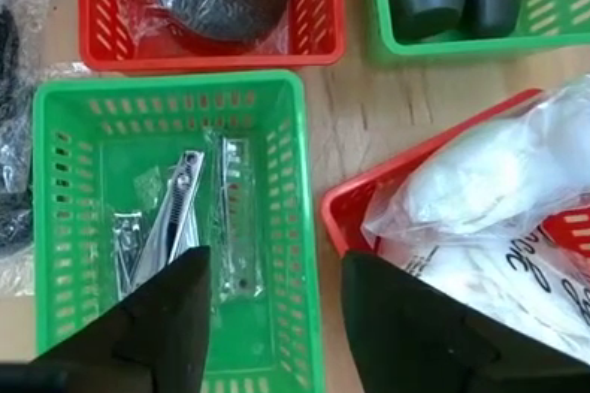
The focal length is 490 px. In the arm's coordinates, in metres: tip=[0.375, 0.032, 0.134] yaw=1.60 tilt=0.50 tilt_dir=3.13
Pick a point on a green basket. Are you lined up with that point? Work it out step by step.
Green basket: pixel (73, 112)
Spot straight below the gripper: (245, 257)
Gap right in the picture ≈ -0.079 m
Gap up in the picture ≈ 0.065 m
Picture right, in the arm's axes = (cos(yaw), sin(yaw)) = (cos(1.60), sin(1.60)) = (-0.029, 1.000)
Picture up, in the arm's axes = (-sin(yaw), cos(yaw)) = (-1.000, -0.029)
Move = gap right * picture right + gap up * picture up = -0.079 * (-0.029, 1.000) + 0.065 * (-1.000, -0.029) = (-0.063, -0.081) m
Goal = tip + move = (0.375, 0.032) + (-0.063, -0.081) = (0.312, -0.049) m
Distance to move = sqrt((-0.063)^2 + (-0.081)^2) = 0.103 m
Lined up (within 0.02 m)? 0.103 >= 0.02, so no
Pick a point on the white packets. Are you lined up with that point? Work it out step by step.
White packets: pixel (514, 165)
Spot straight below the gripper: (245, 257)
Gap right in the picture ≈ 0.089 m
Gap up in the picture ≈ 0.033 m
Picture right, in the arm's axes = (cos(yaw), sin(yaw)) = (cos(1.60), sin(1.60)) = (-0.029, 1.000)
Picture up, in the arm's axes = (-sin(yaw), cos(yaw)) = (-1.000, -0.029)
Move = gap right * picture right + gap up * picture up = 0.089 * (-0.029, 1.000) + 0.033 * (-1.000, -0.029) = (-0.036, 0.088) m
Goal = tip + move = (0.375, 0.032) + (-0.036, 0.088) = (0.339, 0.120) m
Distance to move = sqrt((-0.036)^2 + 0.088^2) = 0.095 m
Lined up (within 0.02 m)? 0.095 >= 0.02, so no
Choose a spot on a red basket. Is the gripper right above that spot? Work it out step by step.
Red basket: pixel (327, 0)
Spot straight below the gripper: (245, 257)
Gap right in the picture ≈ 0.034 m
Gap up in the picture ≈ 0.114 m
Picture right, in the arm's axes = (cos(yaw), sin(yaw)) = (cos(1.60), sin(1.60)) = (-0.029, 1.000)
Picture up, in the arm's axes = (-sin(yaw), cos(yaw)) = (-1.000, -0.029)
Move = gap right * picture right + gap up * picture up = 0.034 * (-0.029, 1.000) + 0.114 * (-1.000, -0.029) = (-0.115, 0.031) m
Goal = tip + move = (0.375, 0.032) + (-0.115, 0.031) = (0.260, 0.063) m
Distance to move = sqrt((-0.115)^2 + 0.031^2) = 0.119 m
Lined up (within 0.02 m)? 0.119 >= 0.02, so no
